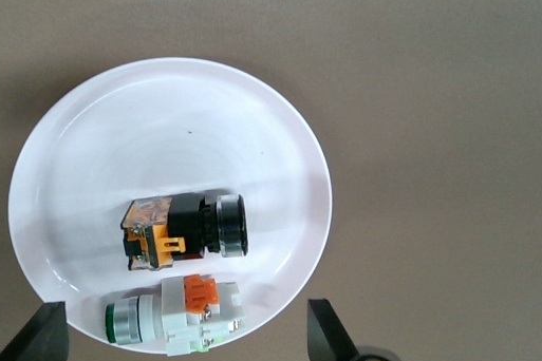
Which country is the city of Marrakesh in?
Morocco
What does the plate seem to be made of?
It looks like smooth, glossy white plastic.
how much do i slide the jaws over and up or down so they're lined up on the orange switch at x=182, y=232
left by 0.5 centimeters and up by 1.4 centimeters
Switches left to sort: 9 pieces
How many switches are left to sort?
9 pieces
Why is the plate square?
It isn't; it's round
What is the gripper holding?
Nothing, it's empty
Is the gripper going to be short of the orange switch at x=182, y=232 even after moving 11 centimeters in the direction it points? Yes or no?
no
